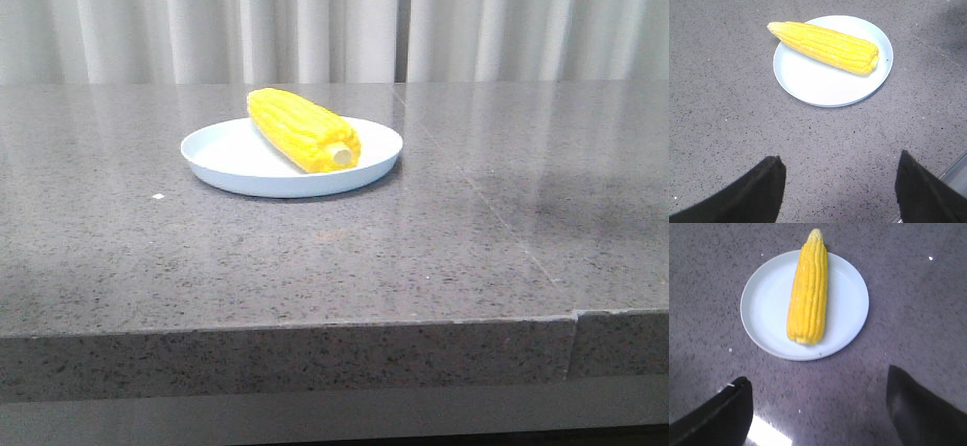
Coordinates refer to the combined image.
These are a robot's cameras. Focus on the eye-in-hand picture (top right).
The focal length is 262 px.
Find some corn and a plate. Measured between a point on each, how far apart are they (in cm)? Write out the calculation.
Corn: pixel (825, 47), depth ≈ 37.8 cm
Plate: pixel (825, 87), depth ≈ 39.0 cm
Gap in the image plane ≈ 5.7 cm
Depth gap = 39.0 - 37.8 = 1.2 cm
Straight-line distance = sqrt(gap in the image plane^2 + depth gap^2) = sqrt(5.7^2 + 1.2^2) = 5.8 cm
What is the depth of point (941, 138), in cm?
34.0
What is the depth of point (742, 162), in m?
0.34
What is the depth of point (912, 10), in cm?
47.4
